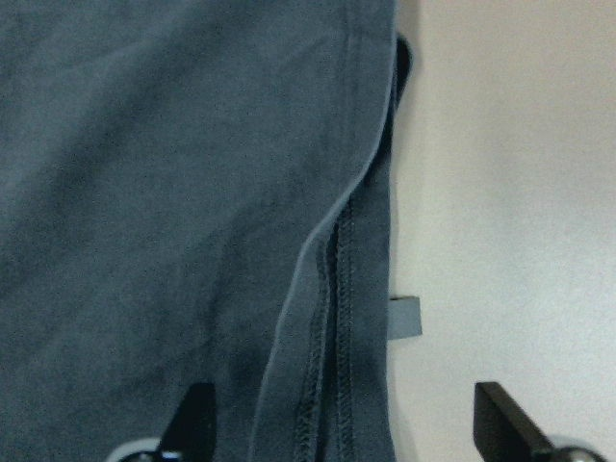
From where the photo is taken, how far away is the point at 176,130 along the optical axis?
19.3cm

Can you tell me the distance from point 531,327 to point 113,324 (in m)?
0.166

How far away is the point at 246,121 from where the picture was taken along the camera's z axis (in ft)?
0.647

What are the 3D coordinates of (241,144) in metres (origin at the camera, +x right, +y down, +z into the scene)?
(-0.030, -0.037, 0.194)

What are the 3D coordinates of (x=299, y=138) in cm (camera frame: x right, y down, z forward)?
(-0.4, -4.0, 19.7)

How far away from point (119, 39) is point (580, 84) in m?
0.208

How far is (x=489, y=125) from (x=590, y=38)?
0.227ft

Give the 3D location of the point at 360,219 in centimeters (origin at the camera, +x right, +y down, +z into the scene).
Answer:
(2.1, -0.4, 18.2)

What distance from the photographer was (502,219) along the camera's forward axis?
186 millimetres

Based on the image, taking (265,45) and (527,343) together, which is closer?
(527,343)

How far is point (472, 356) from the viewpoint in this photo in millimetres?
172

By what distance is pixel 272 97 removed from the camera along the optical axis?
0.202m

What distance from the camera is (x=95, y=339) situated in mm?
176

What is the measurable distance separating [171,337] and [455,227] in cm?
12.3

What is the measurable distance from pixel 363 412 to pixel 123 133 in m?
0.151

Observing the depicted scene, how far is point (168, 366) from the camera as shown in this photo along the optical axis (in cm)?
17.6

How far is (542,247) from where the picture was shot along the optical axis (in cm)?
18.5

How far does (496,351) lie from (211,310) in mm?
113

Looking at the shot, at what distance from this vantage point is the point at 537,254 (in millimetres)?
184
